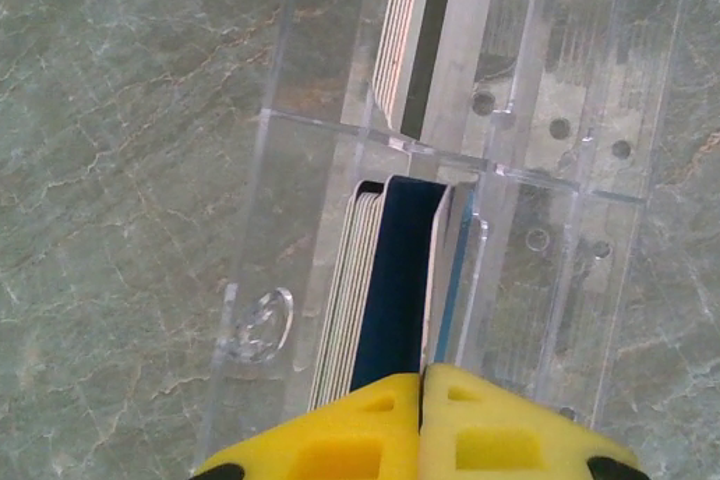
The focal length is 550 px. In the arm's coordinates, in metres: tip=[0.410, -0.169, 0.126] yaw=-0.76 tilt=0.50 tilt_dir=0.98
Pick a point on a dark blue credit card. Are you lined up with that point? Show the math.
Dark blue credit card: pixel (401, 276)
Spot straight below the gripper: (461, 297)
Offset right in the image ≈ -0.008 m
Offset up in the image ≈ 0.019 m
Image right, in the arm's axes = (cos(yaw), sin(yaw)) = (cos(-0.76), sin(-0.76)) = (0.725, -0.689)
Image up, in the arm's axes = (-sin(yaw), cos(yaw)) = (0.689, 0.725)
Move = offset right × image right + offset up × image up = -0.008 × (0.725, -0.689) + 0.019 × (0.689, 0.725) = (0.007, 0.019) m
Target = tip + move = (0.410, -0.169) + (0.007, 0.019) = (0.417, -0.150) m
Distance to move = √(0.007² + 0.019²) = 0.02025 m
Lined up (within 0.02 m)? 0.02025 ≥ 0.02, so no
